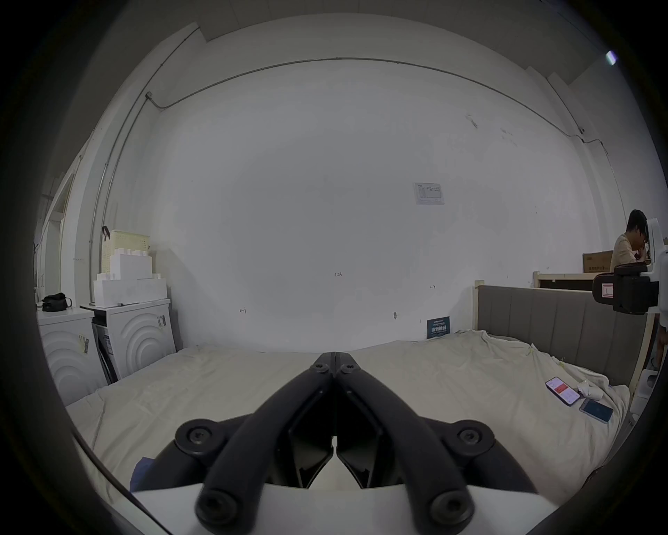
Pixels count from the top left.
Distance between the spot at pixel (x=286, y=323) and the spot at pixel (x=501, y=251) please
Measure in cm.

168.0 centimetres

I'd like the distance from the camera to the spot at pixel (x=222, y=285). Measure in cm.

119.4 centimetres

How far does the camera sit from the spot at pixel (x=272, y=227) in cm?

120.0 centimetres

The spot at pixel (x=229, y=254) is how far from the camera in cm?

119.9 centimetres

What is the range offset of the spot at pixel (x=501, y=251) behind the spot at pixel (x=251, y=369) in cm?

33.6 centimetres

